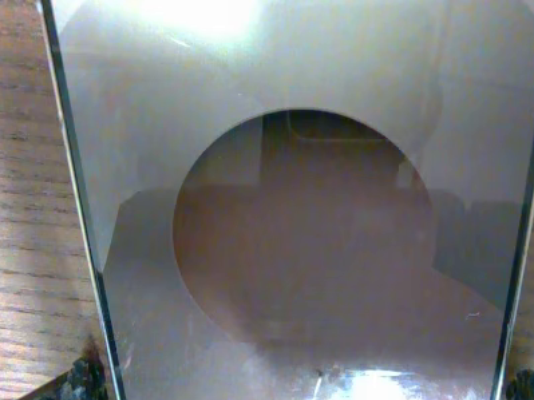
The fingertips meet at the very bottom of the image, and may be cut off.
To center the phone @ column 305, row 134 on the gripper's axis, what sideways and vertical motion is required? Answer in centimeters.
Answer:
Left by 0.1 cm and up by 5.5 cm.
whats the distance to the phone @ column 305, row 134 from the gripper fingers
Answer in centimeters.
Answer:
5.6 cm.
